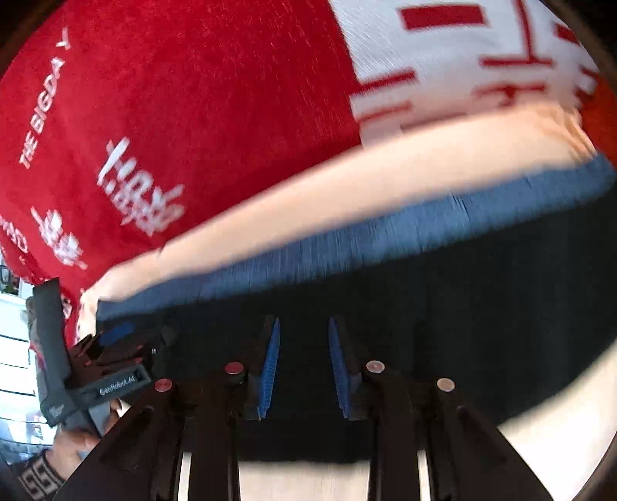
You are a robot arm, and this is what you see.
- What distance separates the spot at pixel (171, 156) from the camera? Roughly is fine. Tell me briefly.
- Around 17 cm.
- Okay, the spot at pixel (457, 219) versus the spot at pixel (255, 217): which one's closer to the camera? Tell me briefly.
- The spot at pixel (457, 219).
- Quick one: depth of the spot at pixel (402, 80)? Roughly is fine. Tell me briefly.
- 11 cm.
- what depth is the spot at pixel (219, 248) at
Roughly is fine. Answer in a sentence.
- It's roughly 22 cm from the lens.
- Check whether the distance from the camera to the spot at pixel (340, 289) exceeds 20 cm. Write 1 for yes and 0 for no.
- 0
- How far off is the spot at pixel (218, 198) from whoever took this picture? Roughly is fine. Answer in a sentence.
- Its depth is about 21 cm.
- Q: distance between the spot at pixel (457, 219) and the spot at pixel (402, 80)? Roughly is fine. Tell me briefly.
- Straight line: 10 cm.
